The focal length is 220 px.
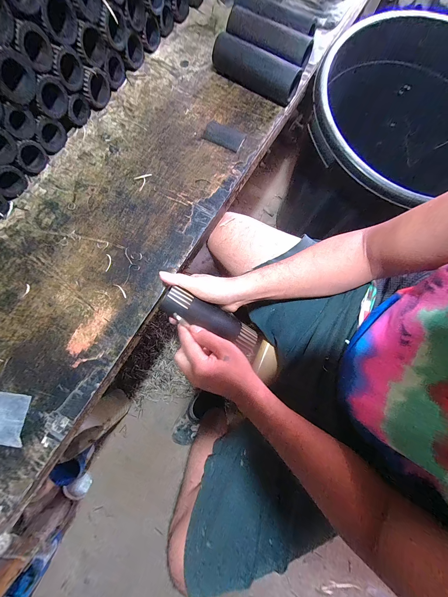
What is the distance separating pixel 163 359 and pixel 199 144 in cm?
68.7

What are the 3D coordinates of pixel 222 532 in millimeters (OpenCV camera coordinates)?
(-2, 374, 358)

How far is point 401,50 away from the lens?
549 mm

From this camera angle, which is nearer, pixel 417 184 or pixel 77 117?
pixel 77 117

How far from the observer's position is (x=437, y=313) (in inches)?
9.58

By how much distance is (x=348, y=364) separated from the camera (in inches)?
13.57

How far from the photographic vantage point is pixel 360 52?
55.2cm

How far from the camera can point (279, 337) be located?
444mm

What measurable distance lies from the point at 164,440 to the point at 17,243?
2.551ft

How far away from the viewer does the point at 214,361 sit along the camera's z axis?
30.3cm

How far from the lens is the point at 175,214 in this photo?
417mm

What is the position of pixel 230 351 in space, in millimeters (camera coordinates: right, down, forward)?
(9, 75, 316)

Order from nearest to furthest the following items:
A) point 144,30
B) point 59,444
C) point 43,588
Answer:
1. point 59,444
2. point 144,30
3. point 43,588

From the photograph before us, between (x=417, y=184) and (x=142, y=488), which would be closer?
(x=417, y=184)

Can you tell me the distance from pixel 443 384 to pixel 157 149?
561mm

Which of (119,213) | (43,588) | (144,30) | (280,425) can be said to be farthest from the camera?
(43,588)

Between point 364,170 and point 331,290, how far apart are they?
0.258m

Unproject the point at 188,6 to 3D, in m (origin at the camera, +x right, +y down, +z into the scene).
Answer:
(-0.082, -0.664, 0.510)

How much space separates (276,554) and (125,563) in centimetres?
78.4

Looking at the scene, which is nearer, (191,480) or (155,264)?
(155,264)

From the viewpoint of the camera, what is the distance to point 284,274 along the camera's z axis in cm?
36.7

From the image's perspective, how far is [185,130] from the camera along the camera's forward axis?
455 millimetres

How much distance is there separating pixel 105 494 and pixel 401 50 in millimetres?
1571
